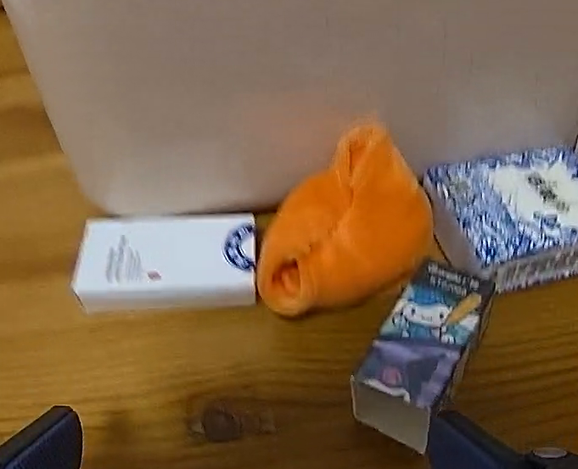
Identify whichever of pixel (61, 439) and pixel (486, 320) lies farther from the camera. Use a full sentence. From the camera's viewpoint, the farther of pixel (61, 439) and pixel (486, 320) is pixel (486, 320).
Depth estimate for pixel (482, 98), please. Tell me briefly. The image puts pixel (482, 98) at a depth of 19.7 cm.
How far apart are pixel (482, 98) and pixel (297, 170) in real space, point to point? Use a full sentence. A string stretched from pixel (482, 98) to pixel (297, 170) would measure 6.5 cm.
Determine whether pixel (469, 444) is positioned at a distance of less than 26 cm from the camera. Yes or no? Yes
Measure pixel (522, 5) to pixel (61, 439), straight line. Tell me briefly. Between pixel (522, 5) and pixel (61, 439), the distance is 16.8 cm.
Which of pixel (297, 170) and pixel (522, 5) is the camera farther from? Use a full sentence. Between pixel (297, 170) and pixel (522, 5), the greater distance from the camera belongs to pixel (297, 170).
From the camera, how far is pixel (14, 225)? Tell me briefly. The depth at pixel (14, 225) is 23.2 cm.
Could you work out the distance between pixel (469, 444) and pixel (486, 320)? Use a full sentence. A string stretched from pixel (469, 444) to pixel (486, 320) would measure 7.2 cm.
